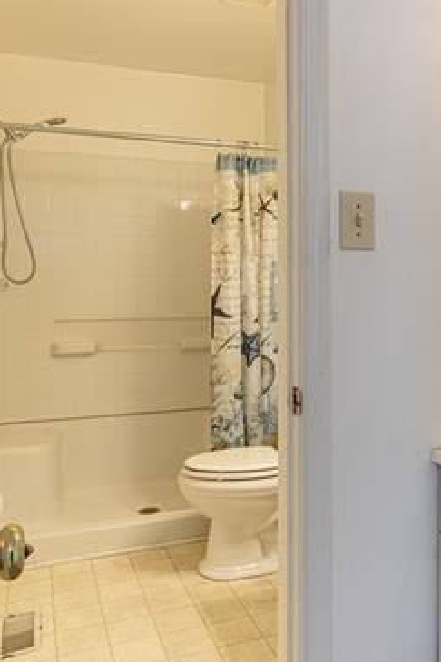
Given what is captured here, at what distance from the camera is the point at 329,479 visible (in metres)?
1.32

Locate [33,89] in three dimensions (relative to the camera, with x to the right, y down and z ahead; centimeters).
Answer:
(-94, -125, 342)

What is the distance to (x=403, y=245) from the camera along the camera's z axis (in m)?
1.36

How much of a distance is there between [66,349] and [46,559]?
3.42 feet

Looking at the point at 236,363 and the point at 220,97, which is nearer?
the point at 236,363

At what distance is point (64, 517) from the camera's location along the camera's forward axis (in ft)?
10.8

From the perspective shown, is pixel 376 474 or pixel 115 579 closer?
pixel 376 474

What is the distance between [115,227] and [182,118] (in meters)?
0.73

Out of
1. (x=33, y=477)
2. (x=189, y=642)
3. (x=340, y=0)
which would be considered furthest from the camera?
(x=33, y=477)

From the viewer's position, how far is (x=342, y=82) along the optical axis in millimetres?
1287

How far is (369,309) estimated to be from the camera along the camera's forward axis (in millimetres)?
1340

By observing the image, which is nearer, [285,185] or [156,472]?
[285,185]

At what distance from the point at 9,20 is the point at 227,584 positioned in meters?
2.62

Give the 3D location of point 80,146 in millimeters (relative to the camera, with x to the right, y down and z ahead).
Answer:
(-721, -987, 3502)

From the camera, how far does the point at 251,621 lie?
2.34m

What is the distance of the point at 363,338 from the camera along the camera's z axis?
1.34m

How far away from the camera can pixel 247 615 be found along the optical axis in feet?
7.80

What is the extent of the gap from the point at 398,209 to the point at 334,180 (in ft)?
0.54

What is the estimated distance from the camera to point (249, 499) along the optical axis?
2572mm

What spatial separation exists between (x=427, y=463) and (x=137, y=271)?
2.46 meters

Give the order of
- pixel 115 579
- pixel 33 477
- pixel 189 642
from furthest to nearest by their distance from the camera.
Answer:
pixel 33 477
pixel 115 579
pixel 189 642

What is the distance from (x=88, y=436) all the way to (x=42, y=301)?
29.0 inches

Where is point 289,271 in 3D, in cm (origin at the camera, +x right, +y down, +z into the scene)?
(15, -13, 133)
